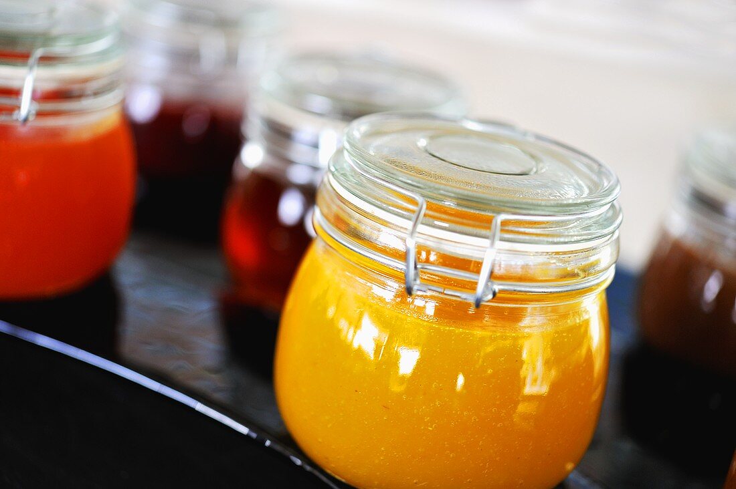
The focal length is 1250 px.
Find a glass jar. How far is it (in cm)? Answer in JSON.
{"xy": [451, 308], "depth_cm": 34.6}
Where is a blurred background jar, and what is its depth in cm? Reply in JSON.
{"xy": [300, 168], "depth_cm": 45.7}
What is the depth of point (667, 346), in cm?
47.4
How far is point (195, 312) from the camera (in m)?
0.461
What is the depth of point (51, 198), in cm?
40.8
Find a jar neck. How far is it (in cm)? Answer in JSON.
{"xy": [462, 252], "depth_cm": 34.1}
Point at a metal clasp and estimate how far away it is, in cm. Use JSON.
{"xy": [486, 265], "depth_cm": 33.2}
